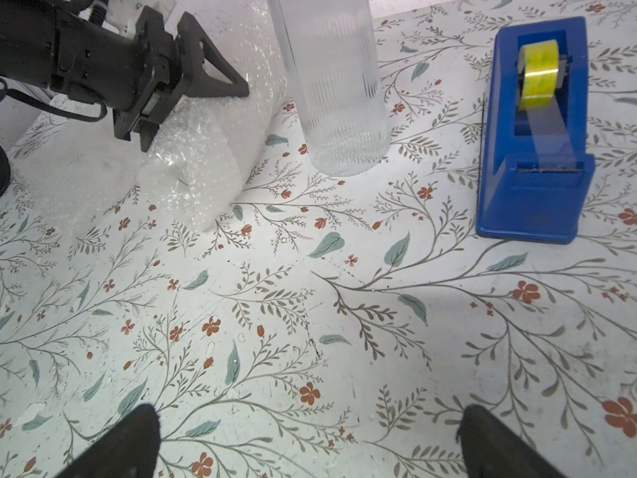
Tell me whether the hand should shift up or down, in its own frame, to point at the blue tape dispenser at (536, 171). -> Up.
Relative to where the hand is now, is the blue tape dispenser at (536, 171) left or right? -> Right.
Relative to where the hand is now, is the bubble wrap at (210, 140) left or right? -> Left.
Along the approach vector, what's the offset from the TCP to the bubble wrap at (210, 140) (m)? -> 0.231 m.
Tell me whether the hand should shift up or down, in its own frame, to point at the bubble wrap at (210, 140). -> Up.
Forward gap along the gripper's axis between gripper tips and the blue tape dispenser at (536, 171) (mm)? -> 124 mm.
